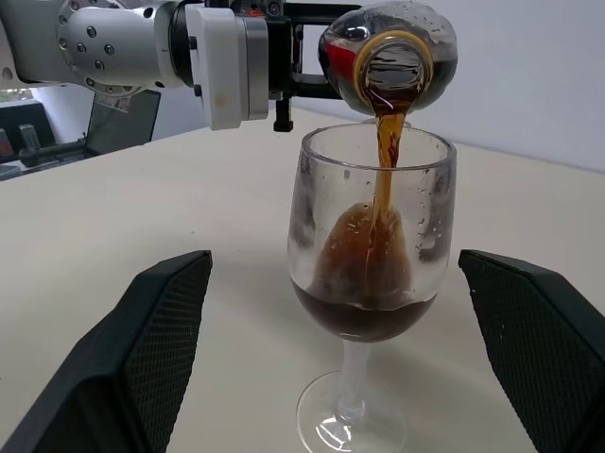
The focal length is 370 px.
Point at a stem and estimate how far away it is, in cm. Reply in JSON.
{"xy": [352, 406], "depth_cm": 23.8}
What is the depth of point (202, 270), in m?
0.096
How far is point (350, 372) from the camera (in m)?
0.235
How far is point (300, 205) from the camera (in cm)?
17.0
